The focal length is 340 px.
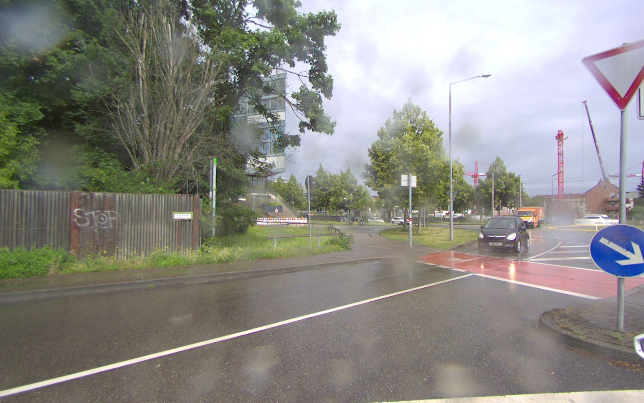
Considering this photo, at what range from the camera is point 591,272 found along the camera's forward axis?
4098 millimetres

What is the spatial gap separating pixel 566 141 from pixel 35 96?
15312 millimetres

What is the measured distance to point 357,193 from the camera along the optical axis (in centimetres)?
6883

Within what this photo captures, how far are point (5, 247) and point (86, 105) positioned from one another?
20.7 feet

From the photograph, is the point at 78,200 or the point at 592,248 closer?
the point at 592,248

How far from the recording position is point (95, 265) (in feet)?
28.8

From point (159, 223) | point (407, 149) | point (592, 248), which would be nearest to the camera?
point (592, 248)

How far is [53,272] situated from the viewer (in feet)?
26.8

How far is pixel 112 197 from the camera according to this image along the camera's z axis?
9632mm

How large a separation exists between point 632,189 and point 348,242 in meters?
43.5

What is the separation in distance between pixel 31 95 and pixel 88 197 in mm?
5245

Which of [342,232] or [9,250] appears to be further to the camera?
[342,232]

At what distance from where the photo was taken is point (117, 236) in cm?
963

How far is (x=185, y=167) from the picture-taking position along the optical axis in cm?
1341

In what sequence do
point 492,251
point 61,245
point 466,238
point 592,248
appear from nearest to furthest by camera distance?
point 592,248
point 61,245
point 492,251
point 466,238

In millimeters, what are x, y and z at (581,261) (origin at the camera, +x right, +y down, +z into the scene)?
(3154, 699, 4033)

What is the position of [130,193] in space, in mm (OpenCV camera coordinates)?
(-5592, -228, 9848)

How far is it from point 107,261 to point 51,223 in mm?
1631

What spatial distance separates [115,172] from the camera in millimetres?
11413

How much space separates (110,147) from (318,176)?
2637 inches

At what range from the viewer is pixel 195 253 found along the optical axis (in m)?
10.3

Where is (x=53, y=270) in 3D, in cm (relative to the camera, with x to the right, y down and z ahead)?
(-665, 163, 836)

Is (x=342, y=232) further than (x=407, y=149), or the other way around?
(x=407, y=149)
